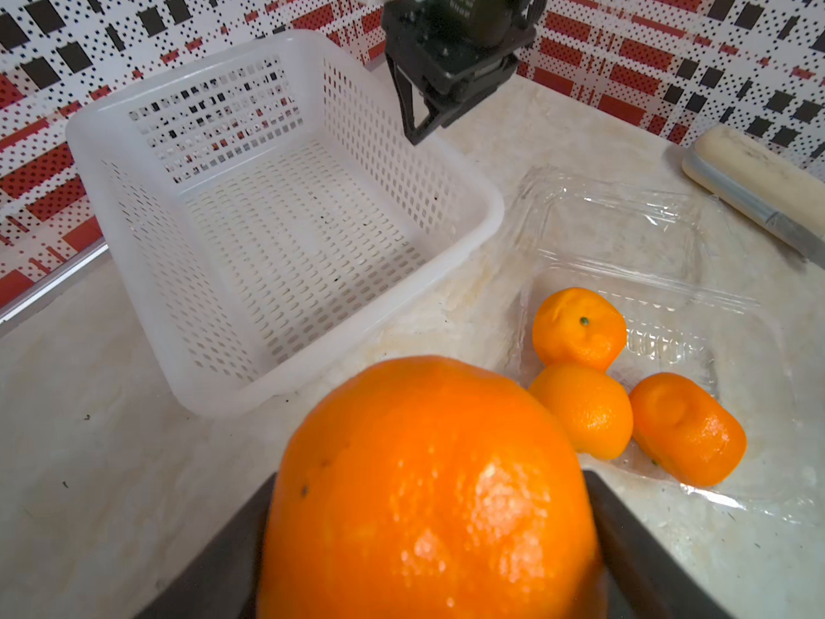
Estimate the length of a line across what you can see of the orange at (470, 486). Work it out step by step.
Physical span ≈ 6.2 cm
Opposite edges: (274, 488), (584, 486)
Span in the image = sqrt((584 - 274)^2 + (488 - 486)^2) = 310 px
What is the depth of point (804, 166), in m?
0.479
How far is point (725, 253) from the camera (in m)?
0.411
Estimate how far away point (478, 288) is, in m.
0.383
